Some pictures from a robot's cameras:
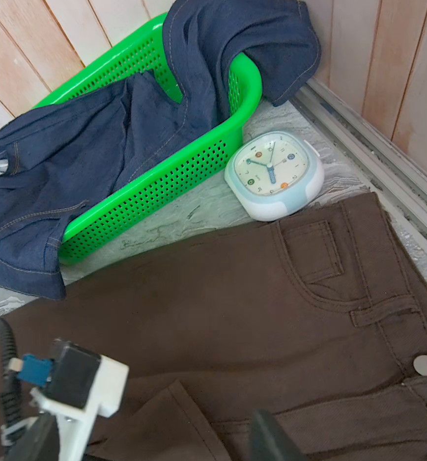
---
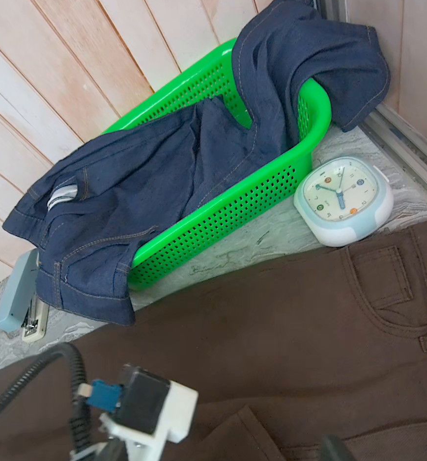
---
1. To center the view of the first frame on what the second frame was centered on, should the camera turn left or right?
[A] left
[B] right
A
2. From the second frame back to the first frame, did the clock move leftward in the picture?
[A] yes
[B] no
A
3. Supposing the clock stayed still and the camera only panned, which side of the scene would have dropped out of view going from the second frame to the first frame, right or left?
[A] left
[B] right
A
